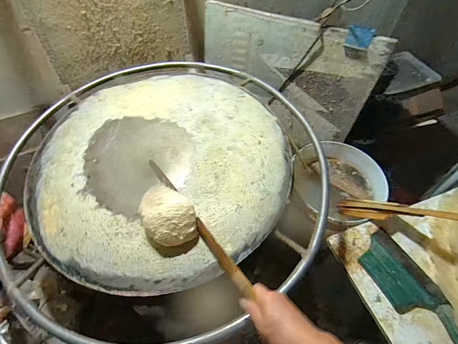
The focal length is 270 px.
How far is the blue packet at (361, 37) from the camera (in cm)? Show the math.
Opposite edges: (348, 29), (375, 35)
Real size ≈ 7.8 cm
Size in the image = √((375 − 348)² + (35 − 29)²) = 28 px
Depth = focal length × real size ÷ size in the image = 270 × 7.8 ÷ 28 = 75.2 cm
